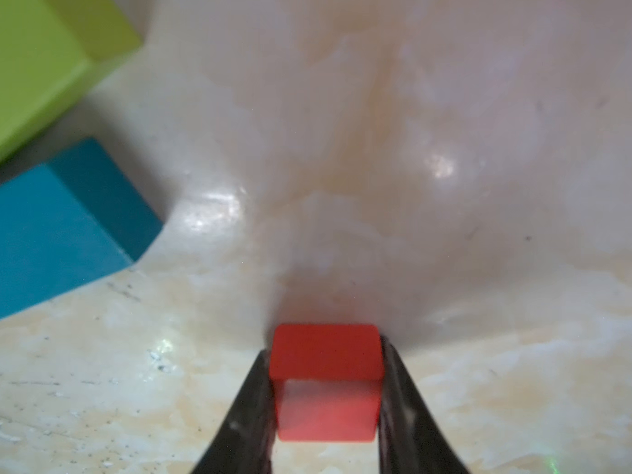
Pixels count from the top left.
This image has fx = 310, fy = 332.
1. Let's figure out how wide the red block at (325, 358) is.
2.9 cm
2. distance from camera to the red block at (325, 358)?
8.3 cm
